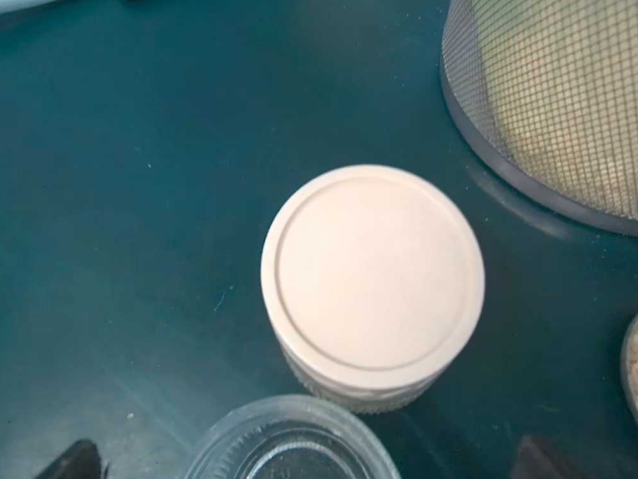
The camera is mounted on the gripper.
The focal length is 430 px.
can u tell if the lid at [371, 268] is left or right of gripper Right
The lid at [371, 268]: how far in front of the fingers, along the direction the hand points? Approx. 0.07 metres
